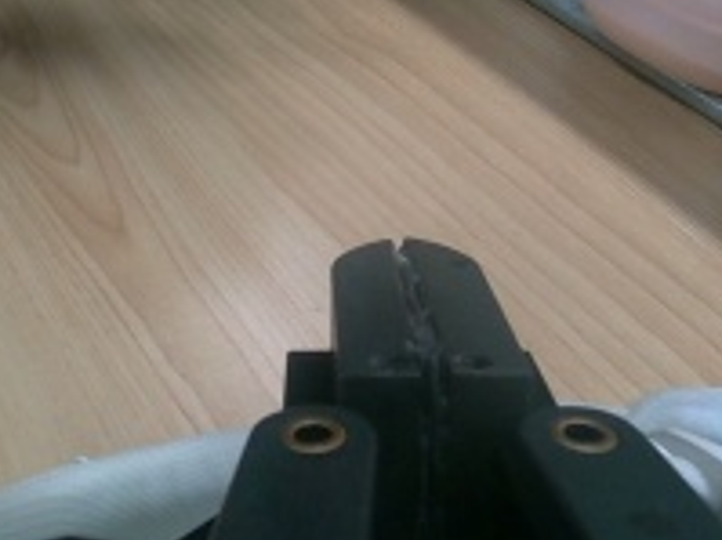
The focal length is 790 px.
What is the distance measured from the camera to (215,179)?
0.275 meters

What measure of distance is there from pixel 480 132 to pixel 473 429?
0.721ft

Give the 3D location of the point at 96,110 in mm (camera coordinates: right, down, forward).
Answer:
(-101, -61, 296)

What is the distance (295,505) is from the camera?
0.064 metres

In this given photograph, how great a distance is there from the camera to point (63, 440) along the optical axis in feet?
0.708

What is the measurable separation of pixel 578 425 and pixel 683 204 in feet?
0.704

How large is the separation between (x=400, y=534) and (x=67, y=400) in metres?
0.166

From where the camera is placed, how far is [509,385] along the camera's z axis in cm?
8.4

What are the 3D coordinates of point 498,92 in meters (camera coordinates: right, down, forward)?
(0.053, -0.068, 0.304)

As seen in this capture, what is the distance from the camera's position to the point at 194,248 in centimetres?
25.6

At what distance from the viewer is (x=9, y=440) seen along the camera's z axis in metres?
0.216

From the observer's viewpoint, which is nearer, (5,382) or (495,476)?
(495,476)

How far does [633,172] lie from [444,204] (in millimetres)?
68

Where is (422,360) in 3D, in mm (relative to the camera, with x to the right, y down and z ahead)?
(7, 10, 87)

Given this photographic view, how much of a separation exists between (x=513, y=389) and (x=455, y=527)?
16mm

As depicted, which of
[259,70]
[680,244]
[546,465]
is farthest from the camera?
[259,70]

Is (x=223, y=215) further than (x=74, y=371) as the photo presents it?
Yes

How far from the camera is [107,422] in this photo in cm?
21.9

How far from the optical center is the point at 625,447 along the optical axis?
73 millimetres

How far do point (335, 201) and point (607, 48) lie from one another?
0.437 ft

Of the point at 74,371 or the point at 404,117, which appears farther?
the point at 404,117

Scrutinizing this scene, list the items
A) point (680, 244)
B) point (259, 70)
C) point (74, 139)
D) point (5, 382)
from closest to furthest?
point (5, 382)
point (680, 244)
point (74, 139)
point (259, 70)

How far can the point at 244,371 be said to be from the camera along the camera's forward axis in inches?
9.02
